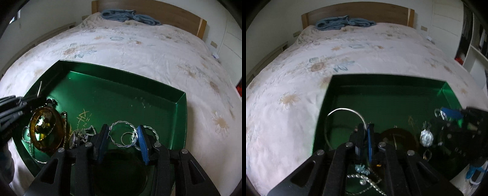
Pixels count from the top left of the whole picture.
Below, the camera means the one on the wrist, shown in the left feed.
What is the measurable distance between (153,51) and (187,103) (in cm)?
23.3

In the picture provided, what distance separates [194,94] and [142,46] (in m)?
0.266

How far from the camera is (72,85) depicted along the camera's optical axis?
17.5cm

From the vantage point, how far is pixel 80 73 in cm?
19.5

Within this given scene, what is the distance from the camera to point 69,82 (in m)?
0.180

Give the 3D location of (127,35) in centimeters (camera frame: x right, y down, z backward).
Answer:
(2.4, -39.5, -43.9)

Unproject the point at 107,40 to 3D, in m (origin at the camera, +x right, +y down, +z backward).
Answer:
(-0.069, -0.283, -0.352)

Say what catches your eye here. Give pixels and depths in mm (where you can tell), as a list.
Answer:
- wooden headboard (166, 10)
- amber bangle (45, 129)
- twisted silver bangle (121, 122)
- green tray (124, 72): 156 mm
- watch (74, 139): 98 mm
- floral bedspread (151, 50): 302 mm

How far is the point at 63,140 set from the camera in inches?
4.22

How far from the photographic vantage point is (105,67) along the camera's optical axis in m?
0.162

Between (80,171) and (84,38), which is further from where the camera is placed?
(84,38)

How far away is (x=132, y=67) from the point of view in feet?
0.707

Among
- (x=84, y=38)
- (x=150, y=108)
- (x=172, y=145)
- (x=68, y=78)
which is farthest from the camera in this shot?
(x=84, y=38)

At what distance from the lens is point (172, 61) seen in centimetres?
25.8

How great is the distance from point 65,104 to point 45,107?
4.1cm

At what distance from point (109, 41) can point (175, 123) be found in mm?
389

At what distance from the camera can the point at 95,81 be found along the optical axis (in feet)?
0.593

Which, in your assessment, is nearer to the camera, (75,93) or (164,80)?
(75,93)
